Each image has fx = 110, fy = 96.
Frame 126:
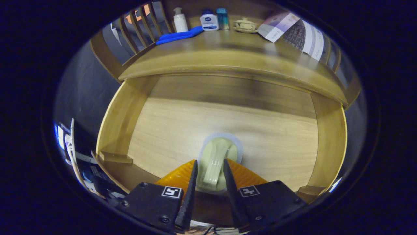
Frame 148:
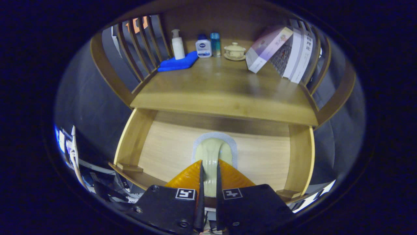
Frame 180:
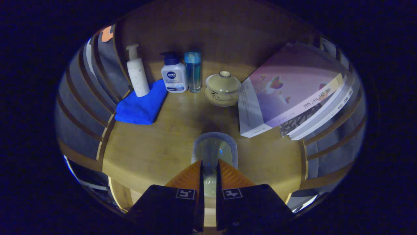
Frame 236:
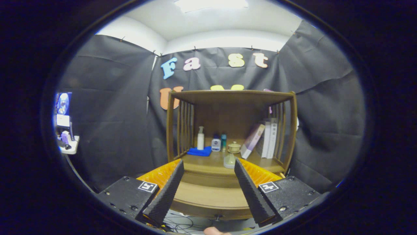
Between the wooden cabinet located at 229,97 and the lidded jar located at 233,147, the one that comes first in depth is the wooden cabinet.
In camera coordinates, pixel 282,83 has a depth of 37 inches.
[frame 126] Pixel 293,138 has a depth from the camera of 7 inches.
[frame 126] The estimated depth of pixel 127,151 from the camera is 8 inches.
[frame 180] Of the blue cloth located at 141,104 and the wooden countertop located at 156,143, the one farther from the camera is the blue cloth.
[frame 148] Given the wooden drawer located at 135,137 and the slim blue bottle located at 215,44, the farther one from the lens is the slim blue bottle.
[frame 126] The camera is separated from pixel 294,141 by 7 inches.
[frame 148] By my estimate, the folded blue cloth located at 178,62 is 12 inches from the camera.
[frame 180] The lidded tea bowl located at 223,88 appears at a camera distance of 8 inches.
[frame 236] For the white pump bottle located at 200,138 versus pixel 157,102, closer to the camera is the white pump bottle located at 200,138.
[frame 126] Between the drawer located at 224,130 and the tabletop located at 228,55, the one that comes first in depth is the tabletop.
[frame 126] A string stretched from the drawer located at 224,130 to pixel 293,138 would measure 6 inches.
